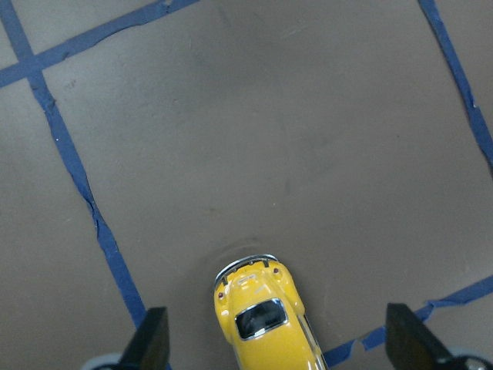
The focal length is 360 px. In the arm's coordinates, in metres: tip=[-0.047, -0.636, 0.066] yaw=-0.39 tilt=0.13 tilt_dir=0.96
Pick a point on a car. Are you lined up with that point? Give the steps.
Car: at (259, 307)
Where the gripper would land: (269, 296)
Offset right in the image ≈ -0.005 m
Offset up in the image ≈ -0.005 m
Image right, in the arm's axes = (cos(yaw), sin(yaw)) = (cos(-0.39), sin(-0.39)) = (0.925, -0.380)
Image up, in the arm's axes = (-sin(yaw), cos(yaw)) = (0.380, 0.925)
Move = offset right * image right + offset up * image up = -0.005 * (0.925, -0.380) + (-0.005) * (0.380, 0.925) = (-0.007, -0.003) m
Target = tip + move = (-0.047, -0.636) + (-0.007, -0.003) = (-0.054, -0.639) m
Length of the move = sqrt((-0.007)^2 + (-0.003)^2) = 0.008 m
Lined up (within 0.02 m)? 0.008 < 0.02, so yes
